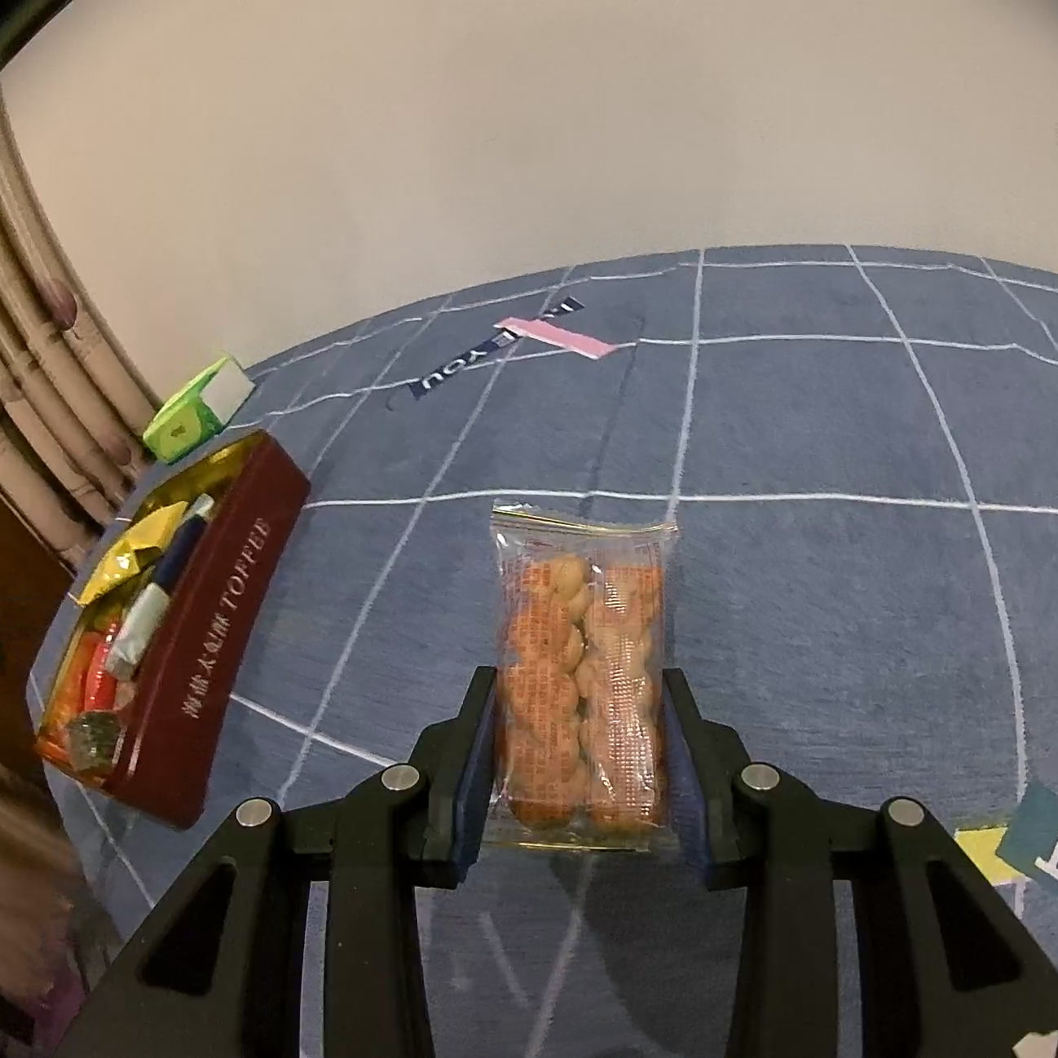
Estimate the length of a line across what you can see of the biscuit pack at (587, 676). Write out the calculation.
Actual size ≈ 3.7 cm
Edge pixels: (499, 675), (661, 678)
Size in the image = √((661 − 499)² + (678 − 675)²) = 162 px
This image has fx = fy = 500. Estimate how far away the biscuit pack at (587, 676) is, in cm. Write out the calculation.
Depth = focal length × actual size ÷ size in the image = 500 × 3.7 ÷ 162 = 11.4 cm
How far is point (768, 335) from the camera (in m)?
0.250
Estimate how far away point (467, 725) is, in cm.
9.3
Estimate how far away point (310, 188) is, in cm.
37.8
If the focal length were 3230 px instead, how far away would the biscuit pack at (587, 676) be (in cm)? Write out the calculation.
Depth = focal length × actual size ÷ size in the image = 3230 × 3.7 ÷ 162 = 73.8 cm
